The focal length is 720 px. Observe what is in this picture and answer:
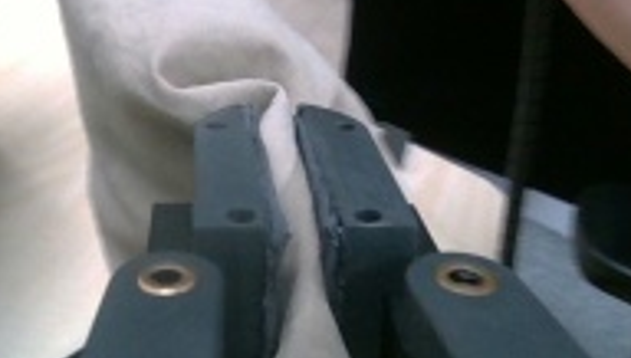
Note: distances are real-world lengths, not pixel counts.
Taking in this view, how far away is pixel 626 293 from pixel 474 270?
1.139 ft

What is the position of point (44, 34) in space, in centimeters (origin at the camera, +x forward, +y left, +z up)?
(48.6, 19.5, 10.4)

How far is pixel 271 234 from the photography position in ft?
0.278

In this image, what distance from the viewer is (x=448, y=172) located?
0.524 m

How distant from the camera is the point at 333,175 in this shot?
92mm

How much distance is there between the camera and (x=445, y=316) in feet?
0.229

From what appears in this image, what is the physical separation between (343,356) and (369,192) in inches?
0.77

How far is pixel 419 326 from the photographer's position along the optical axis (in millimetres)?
72

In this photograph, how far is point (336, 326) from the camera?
0.087m

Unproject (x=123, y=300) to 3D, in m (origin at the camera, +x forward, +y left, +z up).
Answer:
(0.067, 0.019, -0.012)

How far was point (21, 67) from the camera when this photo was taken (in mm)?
448

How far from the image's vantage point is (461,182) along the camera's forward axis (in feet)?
1.706

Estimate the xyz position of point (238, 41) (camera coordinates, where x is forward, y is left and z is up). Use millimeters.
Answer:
(137, 15, 27)

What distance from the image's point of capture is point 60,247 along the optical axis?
1.161 feet
